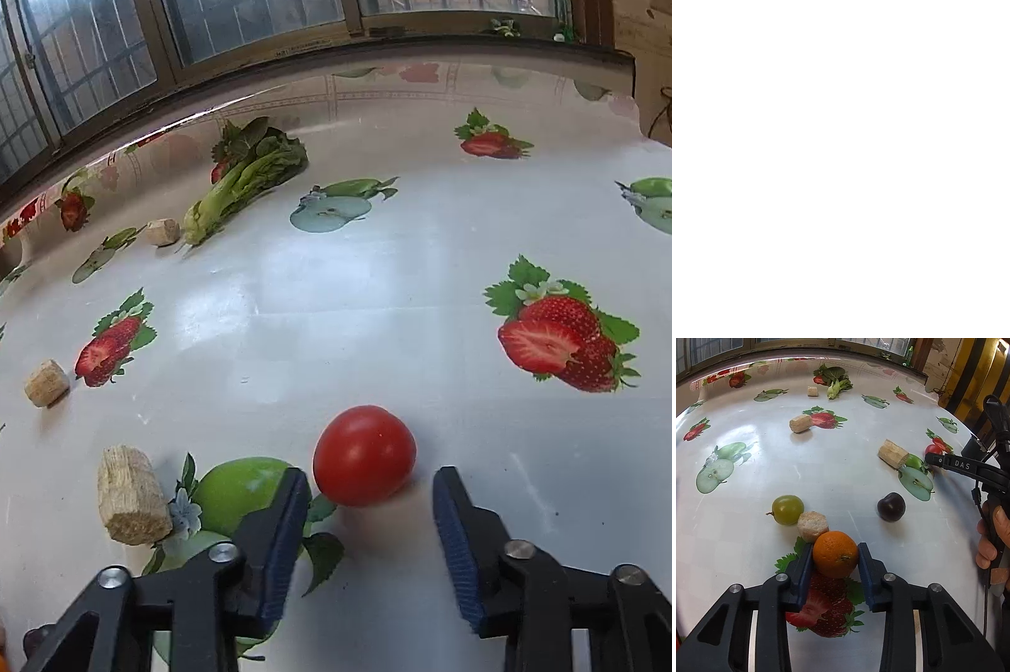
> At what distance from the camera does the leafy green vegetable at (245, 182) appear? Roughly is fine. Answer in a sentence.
Looking through the camera, the leafy green vegetable at (245, 182) is about 32 centimetres away.
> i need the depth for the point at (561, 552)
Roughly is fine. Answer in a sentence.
The point at (561, 552) is at a depth of 9 centimetres.
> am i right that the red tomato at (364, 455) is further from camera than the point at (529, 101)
no
